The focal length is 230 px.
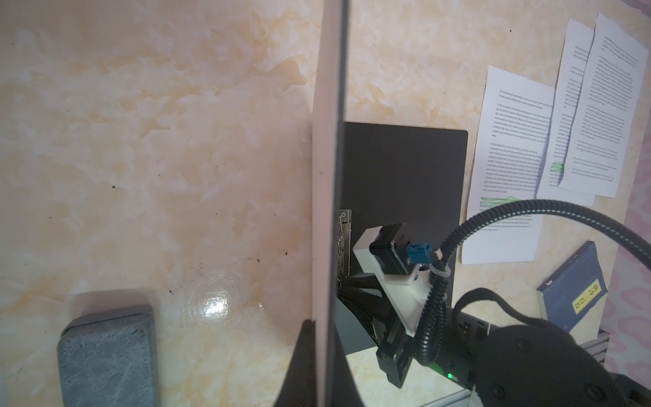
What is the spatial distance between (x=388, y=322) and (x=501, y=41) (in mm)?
420

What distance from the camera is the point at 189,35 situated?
219mm

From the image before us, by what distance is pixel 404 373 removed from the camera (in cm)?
21.7

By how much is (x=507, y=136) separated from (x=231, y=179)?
43.9 centimetres

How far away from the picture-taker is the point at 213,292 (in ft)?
0.85

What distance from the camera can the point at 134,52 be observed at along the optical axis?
0.21m

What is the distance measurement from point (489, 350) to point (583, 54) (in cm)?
57.9

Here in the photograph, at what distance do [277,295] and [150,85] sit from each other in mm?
248

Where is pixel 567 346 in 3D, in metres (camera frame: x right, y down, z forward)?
(0.125, 0.066, 0.113)

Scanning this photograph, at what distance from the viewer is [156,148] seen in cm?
22.3

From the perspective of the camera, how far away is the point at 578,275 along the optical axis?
498 millimetres

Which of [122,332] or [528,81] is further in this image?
[528,81]

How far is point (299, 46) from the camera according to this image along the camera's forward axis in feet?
0.83

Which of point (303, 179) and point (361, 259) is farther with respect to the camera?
point (303, 179)

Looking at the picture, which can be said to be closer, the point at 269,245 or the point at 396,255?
the point at 396,255

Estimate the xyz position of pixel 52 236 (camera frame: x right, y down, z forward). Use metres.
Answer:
(-0.240, 0.027, 0.207)

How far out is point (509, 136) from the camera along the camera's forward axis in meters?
0.38

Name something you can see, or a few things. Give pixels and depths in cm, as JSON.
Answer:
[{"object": "grey block", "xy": [105, 355], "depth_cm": 20.5}]
